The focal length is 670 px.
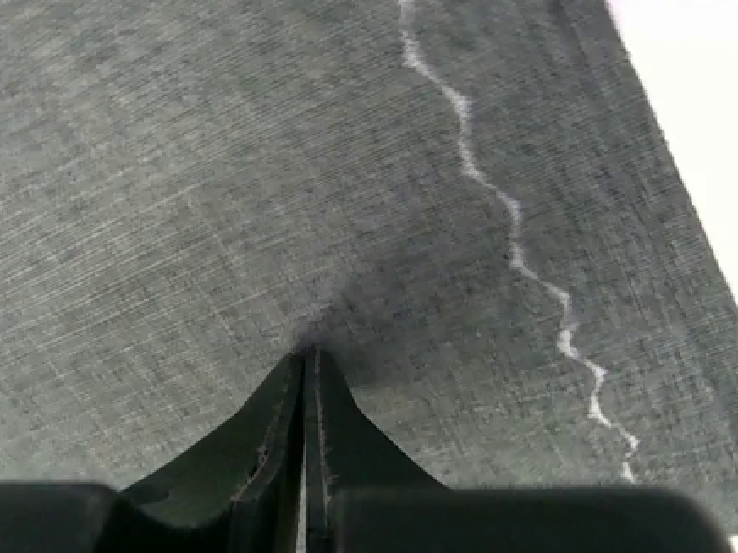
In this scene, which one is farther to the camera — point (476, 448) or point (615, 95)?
point (476, 448)

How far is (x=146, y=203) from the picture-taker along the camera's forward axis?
139 mm

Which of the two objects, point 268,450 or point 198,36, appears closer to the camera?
point 268,450

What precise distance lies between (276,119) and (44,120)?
4.9 cm

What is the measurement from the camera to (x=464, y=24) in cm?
12.1

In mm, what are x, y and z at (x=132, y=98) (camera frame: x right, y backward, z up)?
(-47, -131, 35)

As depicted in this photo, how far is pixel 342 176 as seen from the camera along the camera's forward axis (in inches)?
5.23

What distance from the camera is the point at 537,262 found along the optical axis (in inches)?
5.35

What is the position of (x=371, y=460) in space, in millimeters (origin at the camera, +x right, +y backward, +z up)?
(0, -87, -24)

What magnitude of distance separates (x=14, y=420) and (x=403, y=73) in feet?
0.419

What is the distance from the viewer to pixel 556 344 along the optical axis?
0.469 feet

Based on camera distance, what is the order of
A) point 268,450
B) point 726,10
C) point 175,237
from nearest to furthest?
point 268,450 → point 726,10 → point 175,237

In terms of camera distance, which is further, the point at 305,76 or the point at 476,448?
the point at 476,448

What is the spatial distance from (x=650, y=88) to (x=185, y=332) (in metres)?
0.106

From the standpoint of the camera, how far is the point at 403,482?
78 mm

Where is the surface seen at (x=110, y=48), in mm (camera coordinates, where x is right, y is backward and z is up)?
(-50, -128, 44)

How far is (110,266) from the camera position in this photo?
0.145 meters

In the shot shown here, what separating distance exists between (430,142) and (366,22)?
0.98 inches

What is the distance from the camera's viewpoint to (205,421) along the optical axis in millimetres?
159

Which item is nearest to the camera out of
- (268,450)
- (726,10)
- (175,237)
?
(268,450)

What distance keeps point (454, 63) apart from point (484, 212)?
29 millimetres

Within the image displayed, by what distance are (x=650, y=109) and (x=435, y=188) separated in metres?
0.041

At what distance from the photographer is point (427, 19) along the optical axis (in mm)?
121
